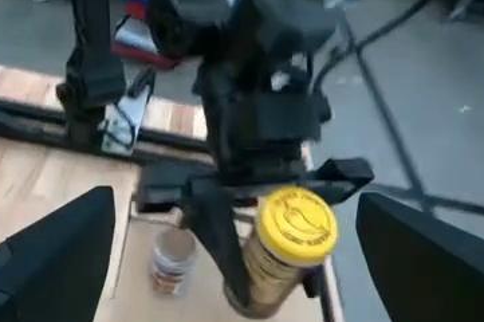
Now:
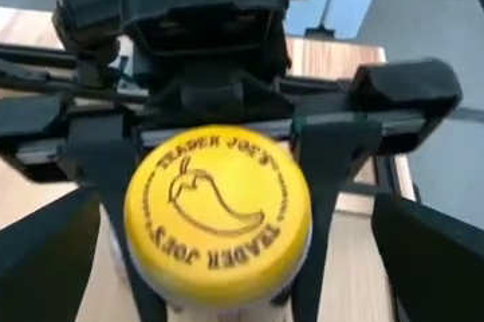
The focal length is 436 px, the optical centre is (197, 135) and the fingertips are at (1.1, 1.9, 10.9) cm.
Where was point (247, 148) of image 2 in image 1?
[309, 198]
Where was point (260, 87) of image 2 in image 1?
[286, 166]
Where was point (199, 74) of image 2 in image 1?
[265, 161]
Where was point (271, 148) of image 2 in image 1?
[317, 198]
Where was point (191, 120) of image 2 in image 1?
[246, 181]
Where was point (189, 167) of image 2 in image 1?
[289, 206]
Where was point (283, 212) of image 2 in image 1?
[330, 226]
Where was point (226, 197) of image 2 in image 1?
[308, 219]
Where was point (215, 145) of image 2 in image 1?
[295, 197]
